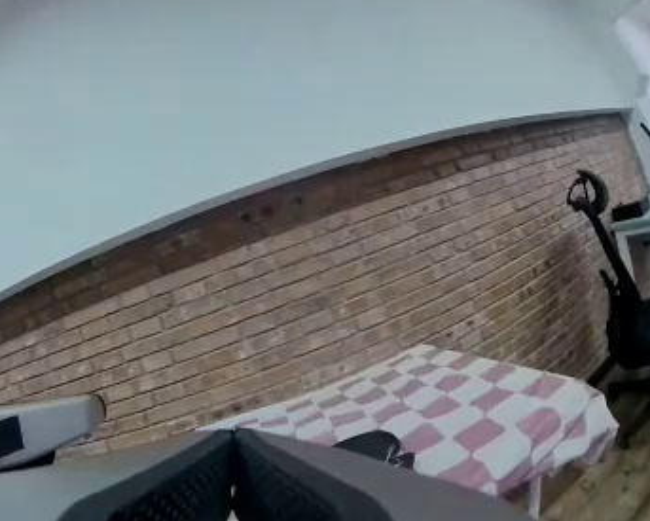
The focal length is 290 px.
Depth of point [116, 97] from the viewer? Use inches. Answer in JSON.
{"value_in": 28.9}
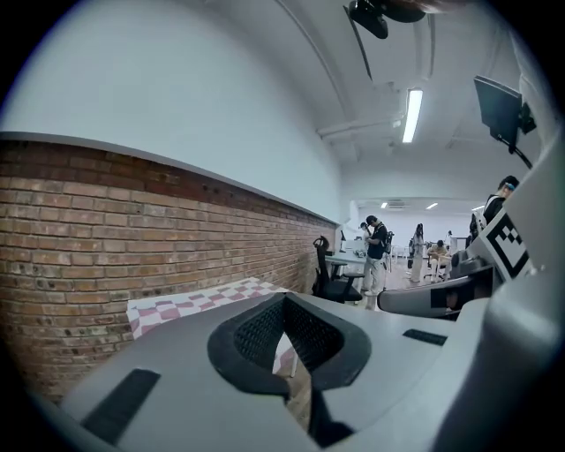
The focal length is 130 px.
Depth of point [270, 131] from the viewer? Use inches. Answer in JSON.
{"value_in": 38.2}
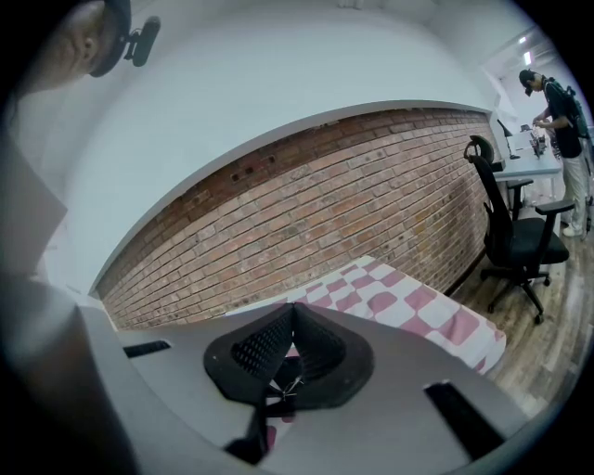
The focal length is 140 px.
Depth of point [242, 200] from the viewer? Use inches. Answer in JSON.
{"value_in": 24.7}
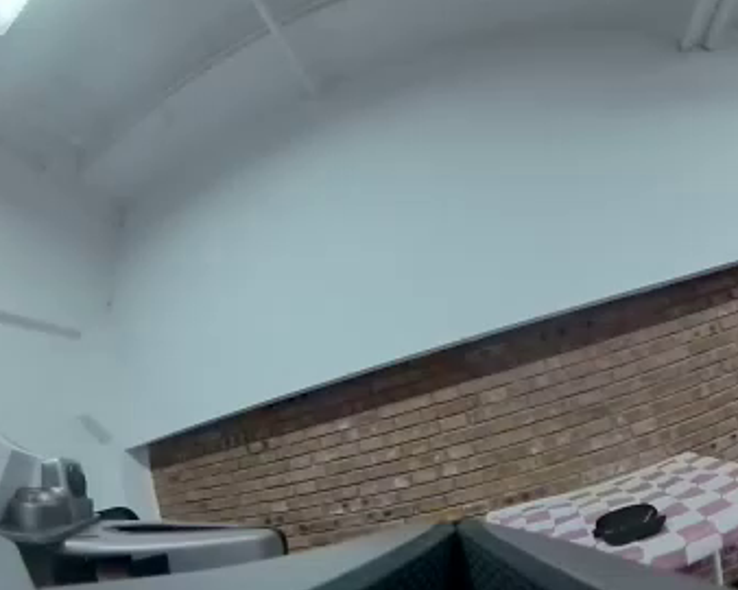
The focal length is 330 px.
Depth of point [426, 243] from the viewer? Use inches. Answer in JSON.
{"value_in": 52.3}
